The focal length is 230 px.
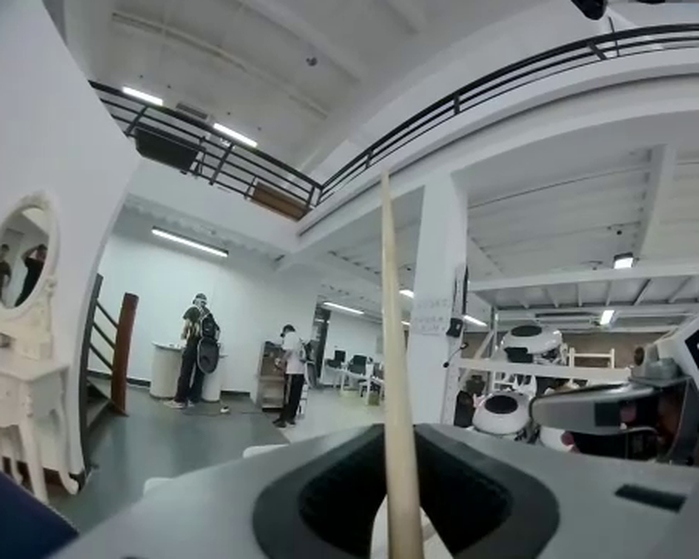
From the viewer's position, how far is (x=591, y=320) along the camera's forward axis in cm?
333.2

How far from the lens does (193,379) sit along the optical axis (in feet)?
9.849

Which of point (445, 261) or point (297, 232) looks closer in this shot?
point (445, 261)

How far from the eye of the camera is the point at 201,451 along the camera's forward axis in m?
1.749

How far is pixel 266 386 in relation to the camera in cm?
401.7

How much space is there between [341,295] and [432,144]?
4.644m

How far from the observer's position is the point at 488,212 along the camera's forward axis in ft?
6.766

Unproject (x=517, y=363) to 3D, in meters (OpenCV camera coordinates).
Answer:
(0.748, 0.367, 0.820)

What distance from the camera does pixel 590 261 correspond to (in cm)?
209.1

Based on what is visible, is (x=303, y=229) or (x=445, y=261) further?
(x=303, y=229)

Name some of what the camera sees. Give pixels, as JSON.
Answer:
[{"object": "hanger", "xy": [394, 434]}]

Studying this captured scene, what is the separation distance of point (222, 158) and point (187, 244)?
1551mm

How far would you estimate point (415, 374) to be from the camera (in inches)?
46.00

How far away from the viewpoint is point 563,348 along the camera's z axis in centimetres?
91.9

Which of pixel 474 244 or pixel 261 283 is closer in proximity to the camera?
pixel 474 244

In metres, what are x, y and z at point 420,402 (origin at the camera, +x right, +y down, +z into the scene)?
(0.366, 0.661, 1.095)

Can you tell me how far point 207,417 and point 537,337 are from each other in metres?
3.648

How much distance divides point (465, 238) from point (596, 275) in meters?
0.841
